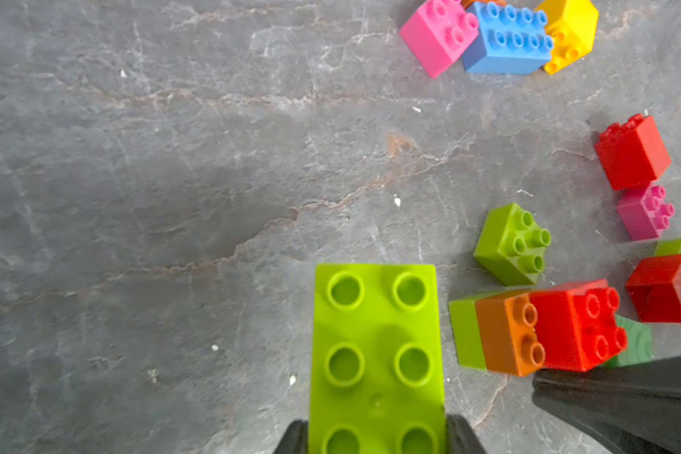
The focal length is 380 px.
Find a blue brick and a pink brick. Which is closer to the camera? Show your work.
Blue brick: pixel (511, 47), depth: about 23.2 cm
Pink brick: pixel (439, 30), depth: about 20.4 cm
Compare the depths: 20.4 < 23.2
Closer: pink brick
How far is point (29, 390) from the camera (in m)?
0.114
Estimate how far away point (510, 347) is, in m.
0.166
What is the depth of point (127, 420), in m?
0.125
